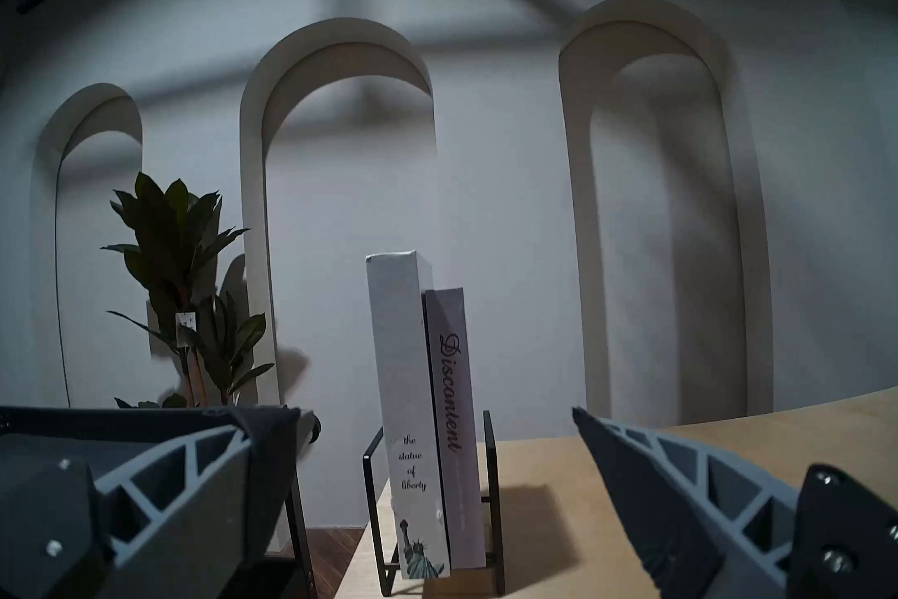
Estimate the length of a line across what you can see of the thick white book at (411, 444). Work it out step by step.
Physical span ≈ 26.7 cm
Edges: (397, 253), (421, 578)
Span in pixels = sqrt((421 - 397)^2 + (578 - 253)^2) = 326 px
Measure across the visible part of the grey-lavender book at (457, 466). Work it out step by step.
Physical span ≈ 23.7 cm
Edges: (442, 289), (467, 567)
Span in pixels = sqrt((467 - 442)^2 + (567 - 289)^2) = 279 px
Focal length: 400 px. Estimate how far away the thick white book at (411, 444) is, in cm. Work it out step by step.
Depth = focal length * physical span / span in pixels = 400 * 26.7 / 326 = 32.8 cm
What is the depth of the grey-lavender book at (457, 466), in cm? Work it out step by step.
Depth = focal length * physical span / span in pixels = 400 * 23.7 / 279 = 34.0 cm
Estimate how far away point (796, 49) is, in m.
1.400
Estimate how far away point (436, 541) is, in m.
0.313
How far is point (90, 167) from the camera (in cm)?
175.4
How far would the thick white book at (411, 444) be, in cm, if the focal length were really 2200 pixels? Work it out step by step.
Depth = focal length * physical span / span in pixels = 2200 * 26.7 / 326 = 180.2 cm
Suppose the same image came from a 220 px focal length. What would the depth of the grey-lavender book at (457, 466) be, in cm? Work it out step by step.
Depth = focal length * physical span / span in pixels = 220 * 23.7 / 279 = 18.7 cm
